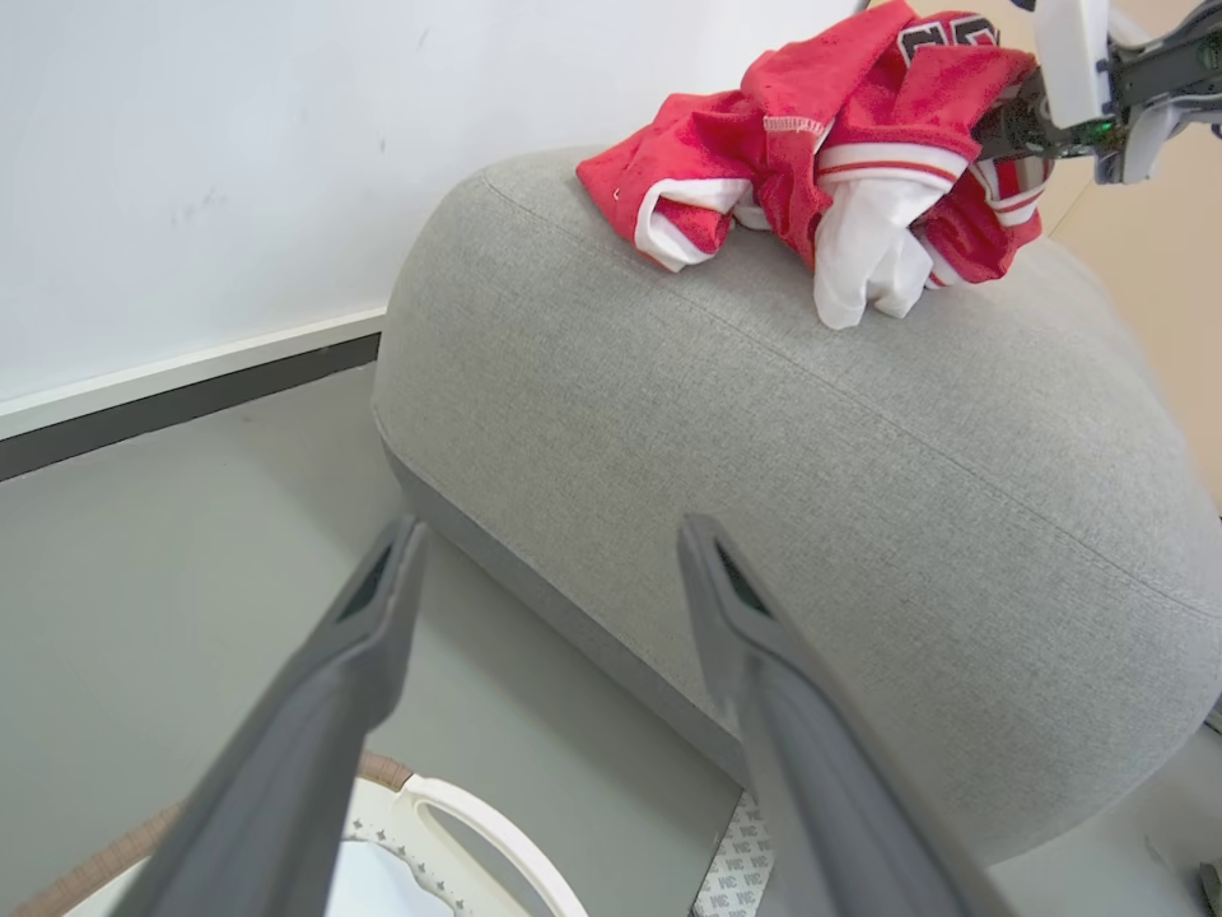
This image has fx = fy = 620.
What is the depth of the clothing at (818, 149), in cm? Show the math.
Real size: about 15.7 cm
Edges: (777, 50), (886, 311)
Size in the image = sqrt((886 - 777)^2 + (311 - 50)^2) = 283 px
Depth = focal length * real size / size in the image = 620 * 15.7 / 283 = 34.4 cm
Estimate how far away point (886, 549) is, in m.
0.315
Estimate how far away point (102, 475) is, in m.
0.533
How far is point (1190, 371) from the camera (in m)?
0.991
